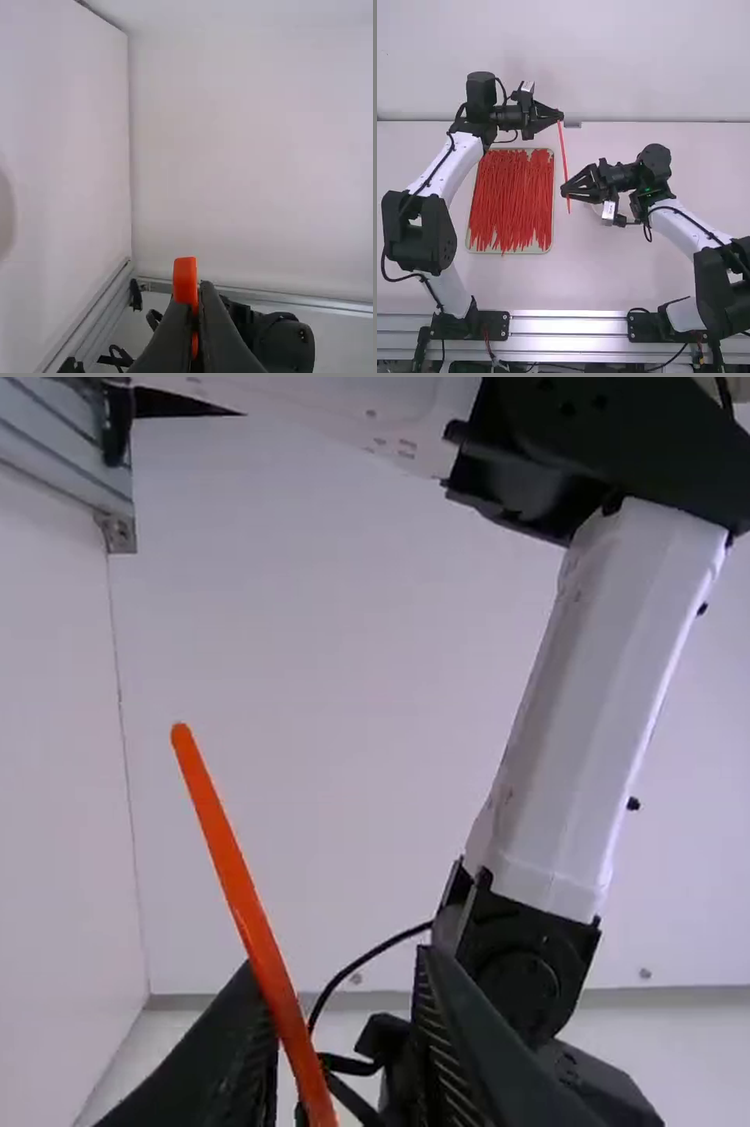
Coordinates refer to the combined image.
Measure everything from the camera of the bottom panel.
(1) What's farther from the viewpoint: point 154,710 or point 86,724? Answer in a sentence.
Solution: It's point 154,710.
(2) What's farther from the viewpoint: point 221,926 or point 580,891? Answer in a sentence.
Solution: It's point 221,926.
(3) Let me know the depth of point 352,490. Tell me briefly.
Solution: 29.9in from the camera.
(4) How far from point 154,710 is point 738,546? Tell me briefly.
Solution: Around 30.6in, point to point.
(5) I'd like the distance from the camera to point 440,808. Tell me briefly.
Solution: About 33.1in.
